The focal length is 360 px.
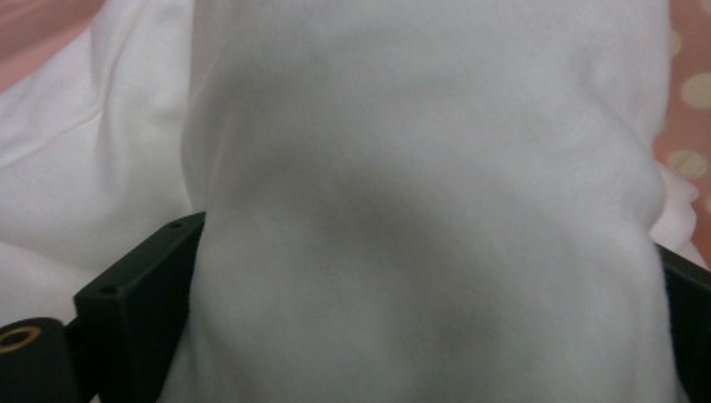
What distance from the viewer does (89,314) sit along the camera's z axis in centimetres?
6.2

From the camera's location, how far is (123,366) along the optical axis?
6.4cm

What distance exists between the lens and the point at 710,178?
0.309 ft

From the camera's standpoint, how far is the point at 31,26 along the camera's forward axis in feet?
0.400

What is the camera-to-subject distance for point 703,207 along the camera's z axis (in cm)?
9.6

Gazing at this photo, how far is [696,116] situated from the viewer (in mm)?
89

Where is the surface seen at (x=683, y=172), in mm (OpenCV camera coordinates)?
(89, -8, 98)

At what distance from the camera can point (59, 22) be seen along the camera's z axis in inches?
4.85

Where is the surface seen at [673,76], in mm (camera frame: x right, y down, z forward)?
(78, -30, 88)

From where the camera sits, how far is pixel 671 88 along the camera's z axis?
0.090 meters

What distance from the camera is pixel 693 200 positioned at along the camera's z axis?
3.78 inches

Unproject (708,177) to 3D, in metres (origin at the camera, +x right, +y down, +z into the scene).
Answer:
(0.093, -0.006, 0.094)
